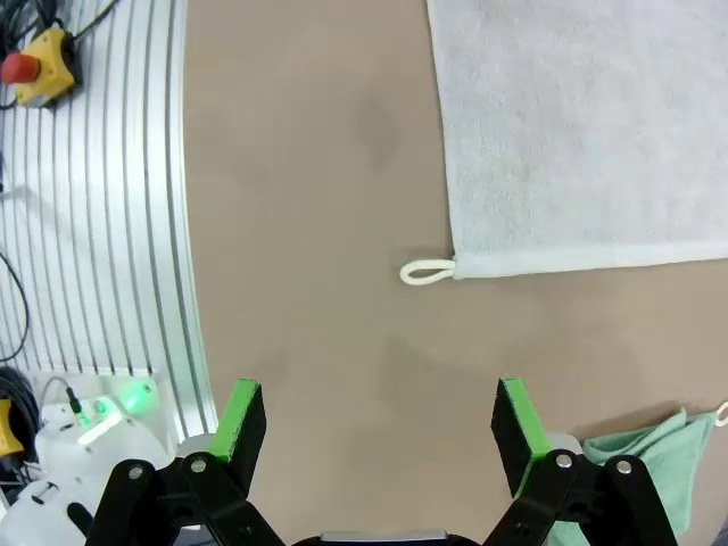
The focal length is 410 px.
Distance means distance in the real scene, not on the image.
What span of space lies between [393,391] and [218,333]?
134mm

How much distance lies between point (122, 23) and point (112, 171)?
191mm

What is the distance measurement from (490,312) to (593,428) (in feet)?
0.482

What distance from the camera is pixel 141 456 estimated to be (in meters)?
0.409

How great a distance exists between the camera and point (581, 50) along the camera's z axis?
24.7 cm

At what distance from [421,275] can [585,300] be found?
12.7 cm

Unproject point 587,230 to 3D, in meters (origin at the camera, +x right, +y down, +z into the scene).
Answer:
(0.161, -0.037, 0.270)

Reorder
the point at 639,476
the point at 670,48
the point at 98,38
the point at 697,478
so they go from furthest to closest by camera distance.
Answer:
the point at 98,38
the point at 697,478
the point at 670,48
the point at 639,476

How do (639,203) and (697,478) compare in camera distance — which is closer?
(639,203)

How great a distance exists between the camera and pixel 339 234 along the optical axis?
0.275m

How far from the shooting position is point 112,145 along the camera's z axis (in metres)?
0.396

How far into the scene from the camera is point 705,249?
0.268 meters

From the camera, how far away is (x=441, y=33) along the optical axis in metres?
0.250

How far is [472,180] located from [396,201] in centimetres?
5.4

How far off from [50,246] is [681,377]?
715 mm

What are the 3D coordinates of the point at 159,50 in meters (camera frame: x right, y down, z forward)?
(-0.235, -0.262, 0.377)

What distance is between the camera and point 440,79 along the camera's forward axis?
256 millimetres

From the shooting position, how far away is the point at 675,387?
0.953 ft

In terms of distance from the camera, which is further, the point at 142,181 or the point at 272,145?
the point at 142,181

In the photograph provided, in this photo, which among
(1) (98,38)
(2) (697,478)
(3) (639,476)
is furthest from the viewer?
(1) (98,38)

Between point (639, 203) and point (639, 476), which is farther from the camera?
point (639, 203)

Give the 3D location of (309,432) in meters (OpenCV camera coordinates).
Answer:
(-0.043, 0.117, 0.301)

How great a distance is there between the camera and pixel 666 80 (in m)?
0.247
